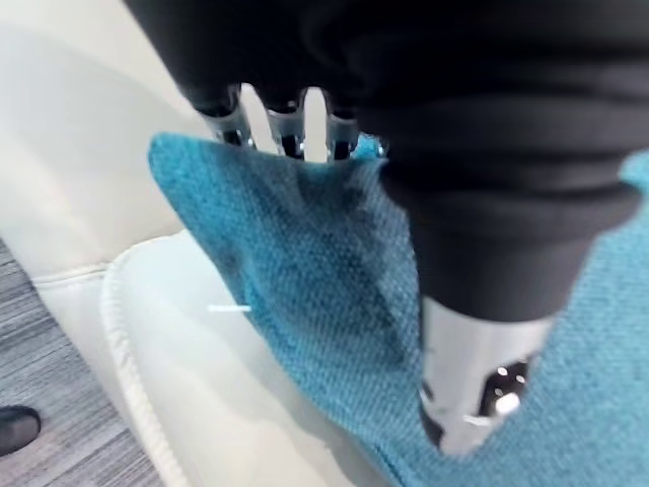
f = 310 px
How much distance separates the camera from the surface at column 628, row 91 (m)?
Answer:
0.044 m
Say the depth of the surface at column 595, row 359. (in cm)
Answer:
10.9 cm
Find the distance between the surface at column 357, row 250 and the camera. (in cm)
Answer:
11.3 cm
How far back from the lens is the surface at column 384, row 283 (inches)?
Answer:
4.5 in
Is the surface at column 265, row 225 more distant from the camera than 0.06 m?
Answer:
Yes
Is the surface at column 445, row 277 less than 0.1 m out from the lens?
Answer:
Yes
